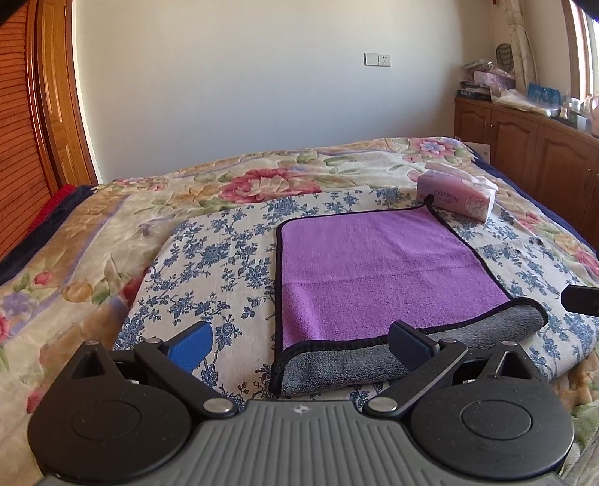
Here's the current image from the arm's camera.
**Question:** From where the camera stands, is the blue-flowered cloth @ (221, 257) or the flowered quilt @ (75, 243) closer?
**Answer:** I'd say the blue-flowered cloth.

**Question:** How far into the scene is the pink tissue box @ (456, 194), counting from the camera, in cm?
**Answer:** About 47.0 cm.

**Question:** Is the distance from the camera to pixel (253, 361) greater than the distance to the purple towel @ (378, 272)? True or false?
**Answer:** False.

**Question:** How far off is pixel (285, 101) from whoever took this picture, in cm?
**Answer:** 150.5 cm or so.

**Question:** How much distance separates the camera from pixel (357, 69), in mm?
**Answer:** 1414 mm, roughly.

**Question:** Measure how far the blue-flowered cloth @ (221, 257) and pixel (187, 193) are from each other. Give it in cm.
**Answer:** Best guess: 43.4 cm.

